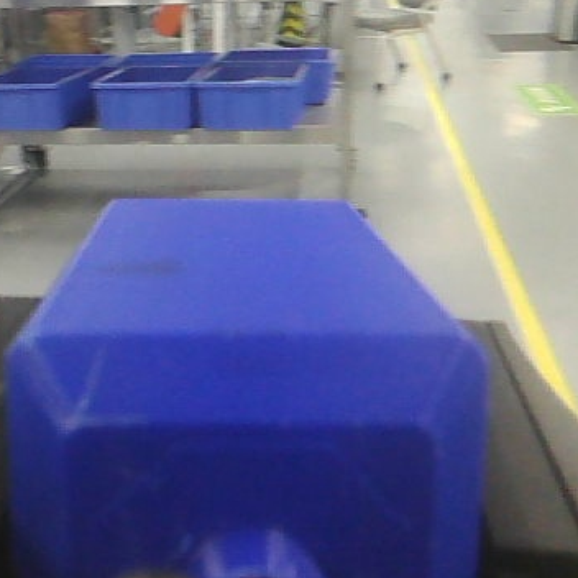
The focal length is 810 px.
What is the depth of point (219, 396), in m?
0.071
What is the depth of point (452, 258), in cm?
251.5
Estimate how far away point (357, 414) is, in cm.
6.9
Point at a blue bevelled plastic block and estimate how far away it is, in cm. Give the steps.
Position in the image: (242, 389)
Opposite edges: (9, 409), (485, 409)
Span in the image = 485 − 9 = 476 px
Physical span ≈ 4.4 cm
Depth = focal length × physical span ÷ span in the image = 810 × 4.4 ÷ 476 = 7.5 cm
